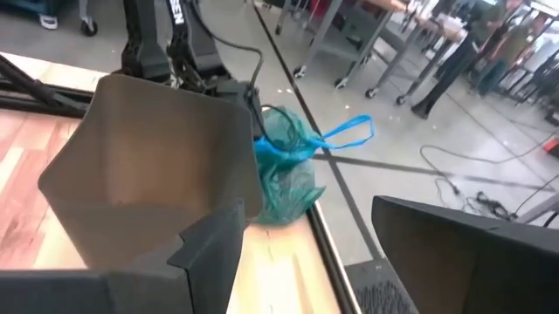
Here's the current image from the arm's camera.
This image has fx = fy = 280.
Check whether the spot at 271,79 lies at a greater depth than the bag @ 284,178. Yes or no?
yes
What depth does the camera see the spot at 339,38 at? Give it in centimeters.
about 336.2 centimeters
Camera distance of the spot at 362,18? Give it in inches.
about 129.6 inches
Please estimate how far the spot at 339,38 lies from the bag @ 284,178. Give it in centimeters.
about 323.9 centimeters
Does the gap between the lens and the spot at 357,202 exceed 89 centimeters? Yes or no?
yes
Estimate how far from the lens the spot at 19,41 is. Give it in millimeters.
about 1815 millimeters
